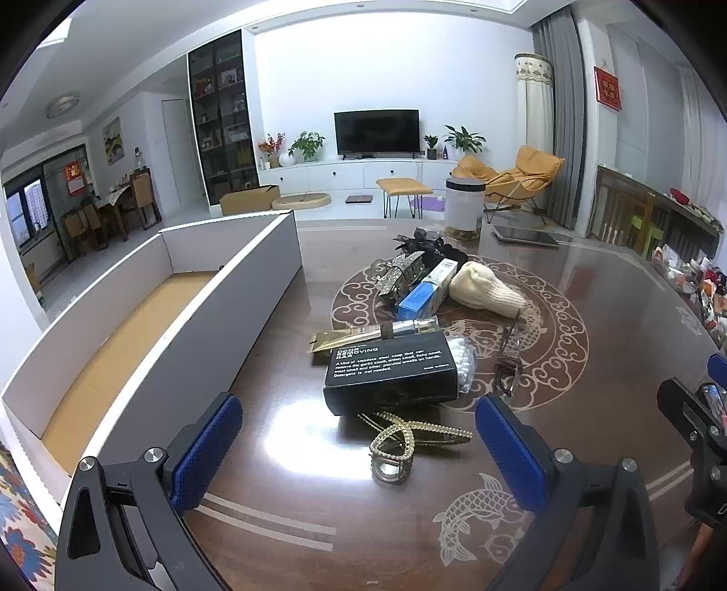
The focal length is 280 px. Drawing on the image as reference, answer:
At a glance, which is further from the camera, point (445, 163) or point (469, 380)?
point (445, 163)

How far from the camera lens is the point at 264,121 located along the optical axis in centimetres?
256.5

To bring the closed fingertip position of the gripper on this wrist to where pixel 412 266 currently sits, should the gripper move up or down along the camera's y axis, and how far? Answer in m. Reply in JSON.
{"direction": "up", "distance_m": 0.101}

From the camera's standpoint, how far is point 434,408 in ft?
0.797

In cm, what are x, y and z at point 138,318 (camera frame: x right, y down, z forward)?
(-38.4, 0.6, 38.2)

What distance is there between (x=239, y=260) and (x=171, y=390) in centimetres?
16.3

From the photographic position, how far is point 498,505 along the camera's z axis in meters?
0.160

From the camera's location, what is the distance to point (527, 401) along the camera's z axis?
0.765 ft

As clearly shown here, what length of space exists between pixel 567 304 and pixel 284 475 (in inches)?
17.53

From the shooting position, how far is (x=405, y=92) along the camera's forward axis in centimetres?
218.3

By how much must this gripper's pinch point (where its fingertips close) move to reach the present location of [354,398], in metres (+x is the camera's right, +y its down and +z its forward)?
(-0.002, 0.030, 0.084)

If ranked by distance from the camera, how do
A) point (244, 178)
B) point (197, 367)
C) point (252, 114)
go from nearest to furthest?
point (197, 367), point (252, 114), point (244, 178)

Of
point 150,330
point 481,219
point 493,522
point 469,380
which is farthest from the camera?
point 481,219

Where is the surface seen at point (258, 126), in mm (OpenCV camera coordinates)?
(-1140, -2189, 2557)

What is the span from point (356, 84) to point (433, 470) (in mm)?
3254

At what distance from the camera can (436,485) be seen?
0.184m

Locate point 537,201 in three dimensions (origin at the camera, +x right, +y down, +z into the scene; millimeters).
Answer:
(1787, -1132, 2179)

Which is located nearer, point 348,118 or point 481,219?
point 481,219

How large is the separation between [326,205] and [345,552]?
2.812 metres

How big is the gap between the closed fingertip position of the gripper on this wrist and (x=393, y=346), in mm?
112

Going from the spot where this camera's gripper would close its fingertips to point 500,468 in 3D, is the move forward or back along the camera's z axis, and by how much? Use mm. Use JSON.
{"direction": "back", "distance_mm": 51}

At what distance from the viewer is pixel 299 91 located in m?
2.314

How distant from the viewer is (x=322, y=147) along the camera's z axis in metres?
2.692

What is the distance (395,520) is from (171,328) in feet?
0.760

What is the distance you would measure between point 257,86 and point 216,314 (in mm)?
3497

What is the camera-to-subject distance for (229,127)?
2.527 metres

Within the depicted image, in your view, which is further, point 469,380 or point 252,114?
point 252,114
